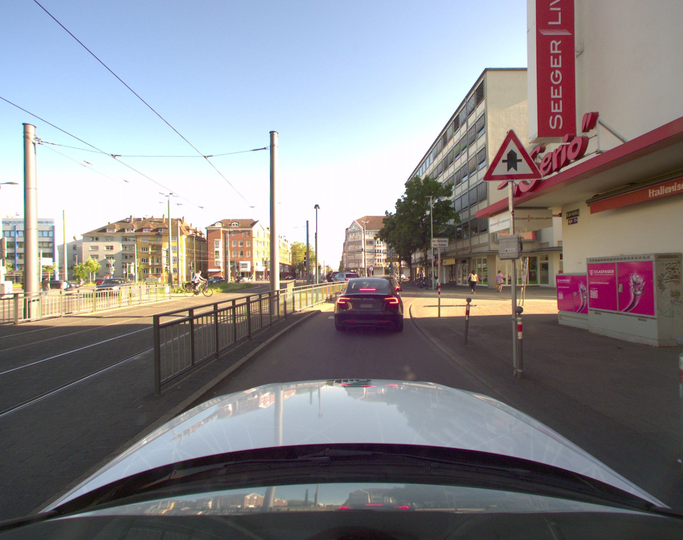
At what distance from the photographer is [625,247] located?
6.14 metres

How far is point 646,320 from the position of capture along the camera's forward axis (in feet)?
17.2

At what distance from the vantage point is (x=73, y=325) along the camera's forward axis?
28.4 feet

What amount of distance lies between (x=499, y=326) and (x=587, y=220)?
344 cm

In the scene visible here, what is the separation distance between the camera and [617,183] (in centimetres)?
606

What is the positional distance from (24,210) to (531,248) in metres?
31.7

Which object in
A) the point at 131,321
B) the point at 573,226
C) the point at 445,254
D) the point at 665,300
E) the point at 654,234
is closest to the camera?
the point at 665,300

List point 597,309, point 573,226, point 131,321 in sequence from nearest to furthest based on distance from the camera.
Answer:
point 597,309 < point 573,226 < point 131,321

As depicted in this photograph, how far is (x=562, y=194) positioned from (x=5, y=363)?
11.8 meters

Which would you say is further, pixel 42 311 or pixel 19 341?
pixel 42 311

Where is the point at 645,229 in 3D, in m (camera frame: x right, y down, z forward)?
(6.33, -0.84, 5.74)

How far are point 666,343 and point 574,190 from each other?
3558mm

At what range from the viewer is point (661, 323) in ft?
16.9

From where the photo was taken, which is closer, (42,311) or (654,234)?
(654,234)

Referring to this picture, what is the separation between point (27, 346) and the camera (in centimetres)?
595

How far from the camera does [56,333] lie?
731 centimetres

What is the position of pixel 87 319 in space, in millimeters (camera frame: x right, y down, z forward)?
(-8704, 1682, 9688)

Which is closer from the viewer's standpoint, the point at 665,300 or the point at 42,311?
the point at 665,300

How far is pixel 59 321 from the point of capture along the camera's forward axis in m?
9.24

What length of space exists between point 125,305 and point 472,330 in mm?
14737

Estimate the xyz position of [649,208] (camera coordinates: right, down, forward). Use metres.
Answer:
(6.31, -1.23, 5.65)

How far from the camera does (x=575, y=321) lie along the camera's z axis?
707cm

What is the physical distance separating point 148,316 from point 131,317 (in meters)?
0.49
